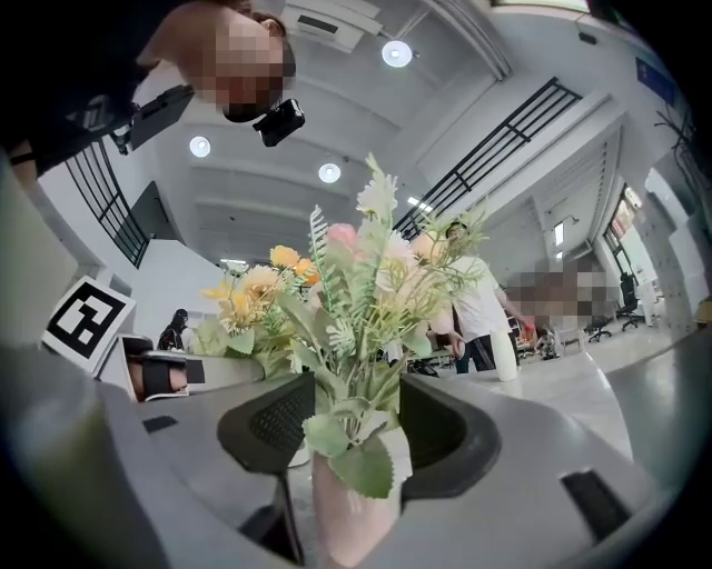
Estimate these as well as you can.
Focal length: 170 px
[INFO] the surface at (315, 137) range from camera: 346.0 centimetres
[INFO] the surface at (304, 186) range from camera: 467.9 centimetres
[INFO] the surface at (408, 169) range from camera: 358.7 centimetres
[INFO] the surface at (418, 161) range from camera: 332.3 centimetres
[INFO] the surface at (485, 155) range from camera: 189.5 centimetres
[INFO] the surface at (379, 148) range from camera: 392.7 centimetres
